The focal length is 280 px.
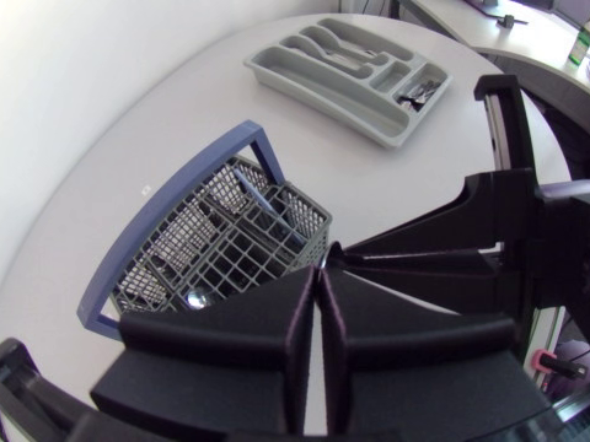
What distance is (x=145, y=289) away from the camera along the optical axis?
250mm

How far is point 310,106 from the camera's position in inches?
19.24

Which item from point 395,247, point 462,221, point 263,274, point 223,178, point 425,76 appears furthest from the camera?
point 425,76

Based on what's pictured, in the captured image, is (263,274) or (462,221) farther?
(263,274)

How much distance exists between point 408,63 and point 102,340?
768 millimetres

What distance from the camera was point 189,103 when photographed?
54.0 centimetres

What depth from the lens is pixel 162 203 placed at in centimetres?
17.0

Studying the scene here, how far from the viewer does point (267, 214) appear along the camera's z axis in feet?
0.883

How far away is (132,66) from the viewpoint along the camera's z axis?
20.40 inches

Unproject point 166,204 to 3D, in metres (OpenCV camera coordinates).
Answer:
(-0.085, -0.010, 0.170)

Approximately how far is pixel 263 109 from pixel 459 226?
47.6cm

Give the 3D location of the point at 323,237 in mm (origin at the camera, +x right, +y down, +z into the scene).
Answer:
(30, 18, 291)

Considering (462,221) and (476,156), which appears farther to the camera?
(476,156)

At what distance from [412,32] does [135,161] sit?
78.7 centimetres

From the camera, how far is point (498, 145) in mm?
101

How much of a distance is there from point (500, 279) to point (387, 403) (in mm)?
94

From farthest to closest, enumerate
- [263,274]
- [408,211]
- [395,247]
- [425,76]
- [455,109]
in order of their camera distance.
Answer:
[425,76] > [455,109] > [408,211] > [263,274] > [395,247]

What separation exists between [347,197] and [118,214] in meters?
0.401

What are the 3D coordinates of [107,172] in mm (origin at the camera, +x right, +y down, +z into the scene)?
(-397, -93, 485)

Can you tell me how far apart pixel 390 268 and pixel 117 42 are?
0.699 metres

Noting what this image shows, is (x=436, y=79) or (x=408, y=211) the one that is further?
(x=436, y=79)

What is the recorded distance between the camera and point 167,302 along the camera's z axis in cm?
23.9

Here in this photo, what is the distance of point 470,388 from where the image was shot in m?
0.032
